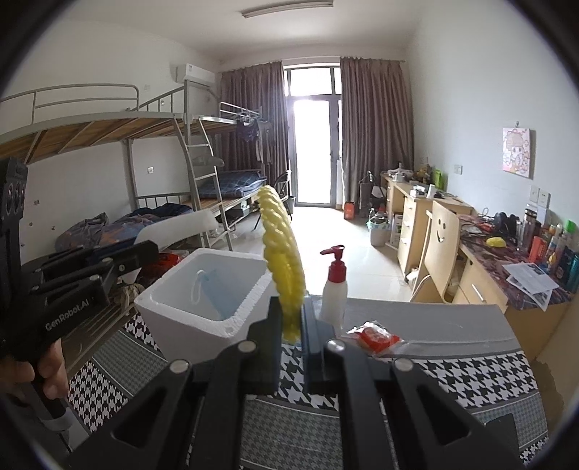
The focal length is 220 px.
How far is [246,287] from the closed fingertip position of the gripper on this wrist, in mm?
206

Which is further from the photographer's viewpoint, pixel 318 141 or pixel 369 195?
pixel 318 141

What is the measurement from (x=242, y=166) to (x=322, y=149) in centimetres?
133.1

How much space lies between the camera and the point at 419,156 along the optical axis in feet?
8.032

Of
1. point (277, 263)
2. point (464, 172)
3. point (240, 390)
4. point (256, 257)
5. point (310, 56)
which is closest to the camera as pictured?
point (240, 390)

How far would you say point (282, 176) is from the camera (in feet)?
8.588

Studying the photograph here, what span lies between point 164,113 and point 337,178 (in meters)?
2.676

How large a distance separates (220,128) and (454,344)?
3.000 meters

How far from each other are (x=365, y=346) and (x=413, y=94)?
3424 mm

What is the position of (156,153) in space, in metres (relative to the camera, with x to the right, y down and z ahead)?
(-1.605, -1.115, 2.141)

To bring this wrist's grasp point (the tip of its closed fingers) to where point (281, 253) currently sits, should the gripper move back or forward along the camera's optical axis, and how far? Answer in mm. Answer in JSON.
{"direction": "back", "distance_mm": 26}

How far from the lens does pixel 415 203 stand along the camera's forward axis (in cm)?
133.1

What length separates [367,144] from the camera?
283.2 cm

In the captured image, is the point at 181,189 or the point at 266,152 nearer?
the point at 181,189

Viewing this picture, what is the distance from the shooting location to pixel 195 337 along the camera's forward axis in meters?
0.193

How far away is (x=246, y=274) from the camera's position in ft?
1.035

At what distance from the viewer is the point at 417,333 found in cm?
33.5

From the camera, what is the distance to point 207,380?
0.208 ft

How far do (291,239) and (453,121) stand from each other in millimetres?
2215

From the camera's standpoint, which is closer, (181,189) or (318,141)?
(181,189)

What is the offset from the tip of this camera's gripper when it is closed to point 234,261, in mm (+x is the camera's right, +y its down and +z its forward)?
(-82, -13, 188)

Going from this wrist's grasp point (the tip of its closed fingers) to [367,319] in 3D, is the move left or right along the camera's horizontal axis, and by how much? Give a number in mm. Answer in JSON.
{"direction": "right", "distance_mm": 147}

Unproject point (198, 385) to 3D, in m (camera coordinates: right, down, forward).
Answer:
(-0.032, 0.049, 0.062)

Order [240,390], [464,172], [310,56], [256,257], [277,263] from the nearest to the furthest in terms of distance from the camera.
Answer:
[240,390]
[277,263]
[256,257]
[464,172]
[310,56]

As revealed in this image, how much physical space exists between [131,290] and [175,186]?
1.759 m

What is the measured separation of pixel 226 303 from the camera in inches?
13.51

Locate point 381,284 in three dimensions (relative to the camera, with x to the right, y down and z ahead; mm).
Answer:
(732, 306, 1640)
